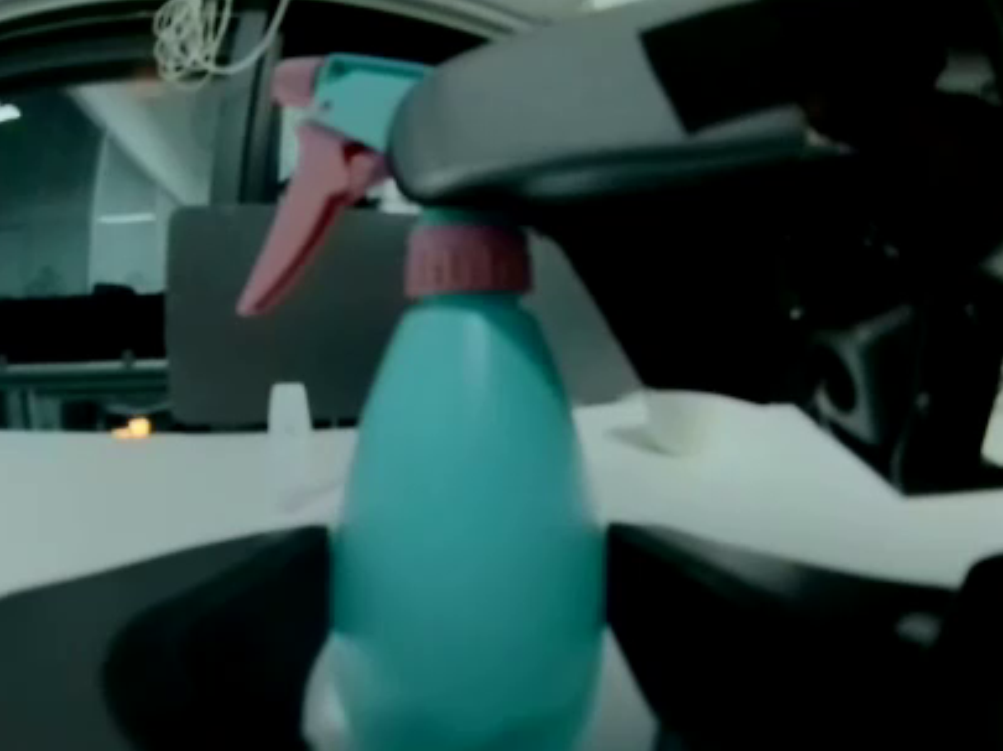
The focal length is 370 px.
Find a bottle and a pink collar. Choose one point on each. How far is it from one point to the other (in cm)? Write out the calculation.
Bottle: pixel (464, 553), depth ≈ 4.9 cm
Pink collar: pixel (469, 261), depth ≈ 7.9 cm
Offset in the image plane ≈ 4.8 cm
Depth offset = 7.9 - 4.9 = 3.0 cm
Distance = √(offset in the image plane² + depth offset²) = √(4.8² + 3.0²) = 5.7 cm
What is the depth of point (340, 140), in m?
0.10
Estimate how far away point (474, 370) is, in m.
0.08
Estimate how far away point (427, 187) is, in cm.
7.0
